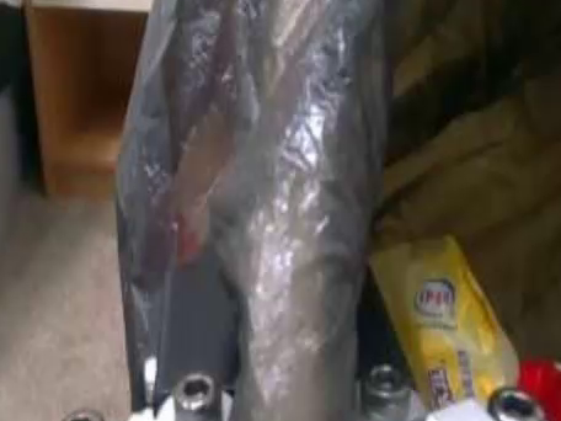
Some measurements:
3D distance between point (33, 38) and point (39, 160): 20.9 cm
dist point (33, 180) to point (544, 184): 97.1 cm
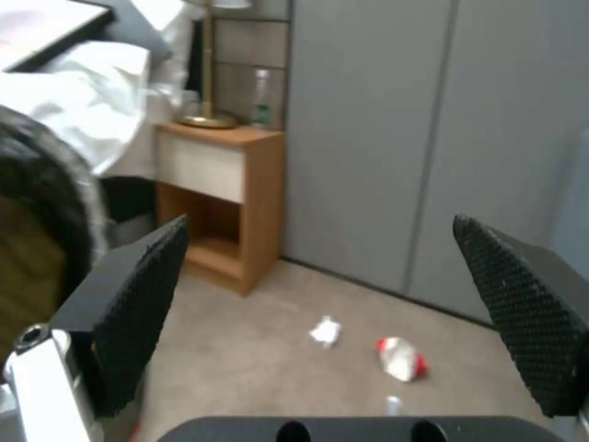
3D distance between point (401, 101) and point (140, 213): 95.1 cm
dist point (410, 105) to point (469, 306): 58.1 cm
